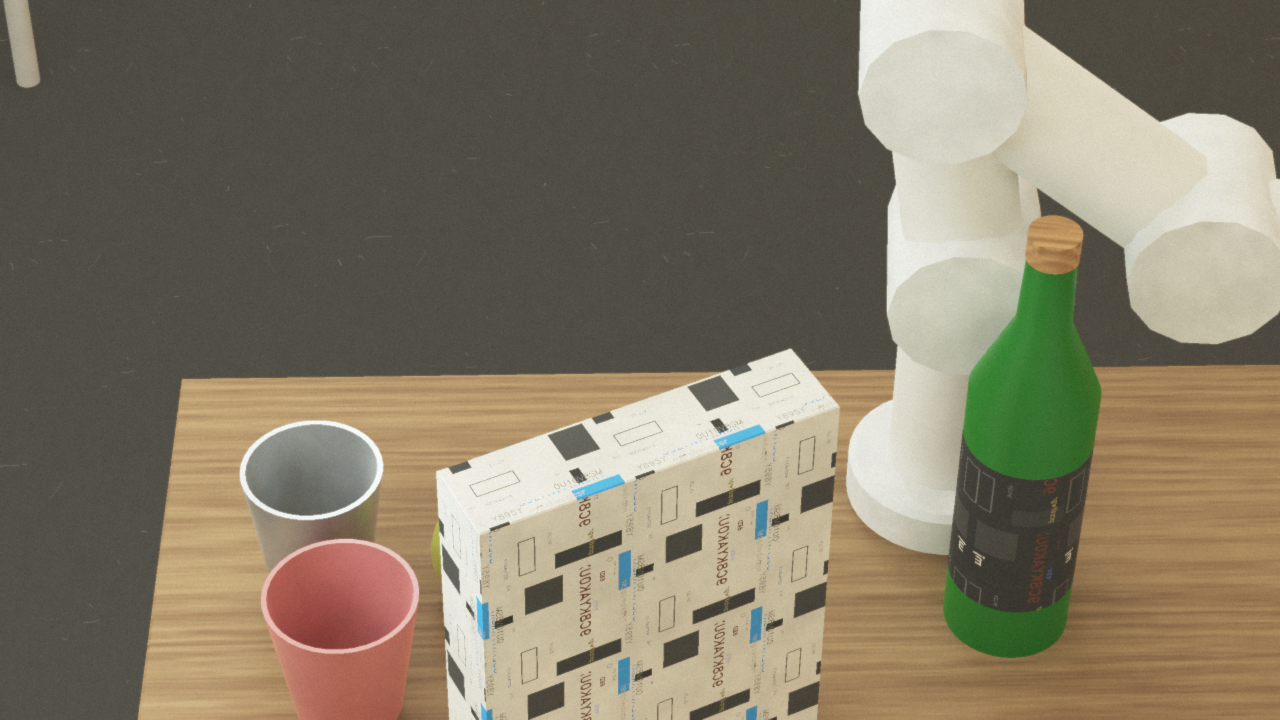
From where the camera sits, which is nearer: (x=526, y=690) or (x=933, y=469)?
(x=526, y=690)

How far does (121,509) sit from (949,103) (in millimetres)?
1591

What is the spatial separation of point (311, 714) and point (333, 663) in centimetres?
6.4

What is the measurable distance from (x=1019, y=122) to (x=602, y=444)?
1.005ft

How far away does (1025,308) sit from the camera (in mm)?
1622

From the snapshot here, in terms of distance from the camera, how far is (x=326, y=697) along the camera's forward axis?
66.10 inches

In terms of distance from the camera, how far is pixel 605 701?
1.591m

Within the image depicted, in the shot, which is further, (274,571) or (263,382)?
(263,382)

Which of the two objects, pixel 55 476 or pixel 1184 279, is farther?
pixel 55 476

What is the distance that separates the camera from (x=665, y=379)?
1953 mm

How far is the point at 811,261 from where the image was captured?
3311 millimetres

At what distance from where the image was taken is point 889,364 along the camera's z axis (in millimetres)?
3183

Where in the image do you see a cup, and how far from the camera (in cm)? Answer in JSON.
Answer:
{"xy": [340, 615], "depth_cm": 173.7}

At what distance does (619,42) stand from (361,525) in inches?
76.75

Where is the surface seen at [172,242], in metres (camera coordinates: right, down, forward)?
(-0.531, -0.133, 3.326)

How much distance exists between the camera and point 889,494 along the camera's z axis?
5.983 ft

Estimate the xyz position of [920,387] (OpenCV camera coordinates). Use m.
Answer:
(0.170, 0.017, 1.779)

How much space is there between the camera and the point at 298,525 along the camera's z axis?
1718 millimetres
